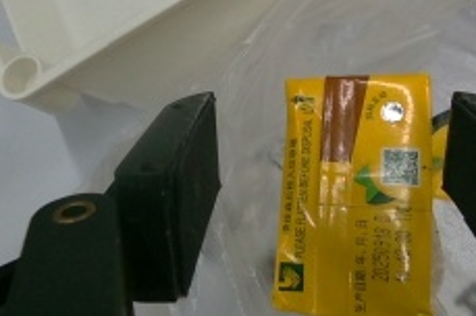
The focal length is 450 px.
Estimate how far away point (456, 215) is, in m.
0.209
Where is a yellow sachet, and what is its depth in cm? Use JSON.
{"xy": [356, 196], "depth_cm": 11.5}
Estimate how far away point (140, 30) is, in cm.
17.7
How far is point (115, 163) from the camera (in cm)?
24.2
